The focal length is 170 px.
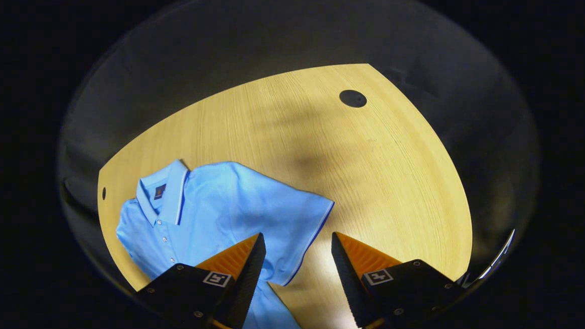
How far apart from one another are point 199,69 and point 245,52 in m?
0.094

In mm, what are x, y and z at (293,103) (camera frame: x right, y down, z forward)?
(2, -125, 275)

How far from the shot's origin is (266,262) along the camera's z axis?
0.174 meters

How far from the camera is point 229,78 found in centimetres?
27.6

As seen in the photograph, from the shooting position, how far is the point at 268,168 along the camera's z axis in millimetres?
229

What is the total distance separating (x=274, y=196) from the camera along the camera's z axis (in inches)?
8.25

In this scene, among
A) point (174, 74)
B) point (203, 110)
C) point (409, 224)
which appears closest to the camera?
point (409, 224)

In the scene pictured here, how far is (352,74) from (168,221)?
50.4 centimetres

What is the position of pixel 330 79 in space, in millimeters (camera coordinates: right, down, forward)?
(81, -209, 297)

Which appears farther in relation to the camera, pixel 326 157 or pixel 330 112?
pixel 330 112

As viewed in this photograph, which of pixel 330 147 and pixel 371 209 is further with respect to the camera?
pixel 330 147

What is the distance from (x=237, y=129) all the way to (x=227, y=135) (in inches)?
0.85

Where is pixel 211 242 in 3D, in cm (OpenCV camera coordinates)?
(-11.4, 12.4, 18.1)

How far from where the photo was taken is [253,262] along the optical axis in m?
0.094

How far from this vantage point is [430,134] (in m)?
0.227

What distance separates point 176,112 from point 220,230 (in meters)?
0.330

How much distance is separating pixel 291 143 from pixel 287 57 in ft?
0.698

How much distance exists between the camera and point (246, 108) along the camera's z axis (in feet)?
0.920

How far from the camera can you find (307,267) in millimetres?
169

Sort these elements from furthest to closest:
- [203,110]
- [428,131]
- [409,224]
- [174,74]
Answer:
[203,110], [428,131], [174,74], [409,224]

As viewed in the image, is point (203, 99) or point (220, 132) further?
point (203, 99)

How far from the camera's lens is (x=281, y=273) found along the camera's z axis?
0.166m

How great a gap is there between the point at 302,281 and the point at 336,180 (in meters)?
0.167
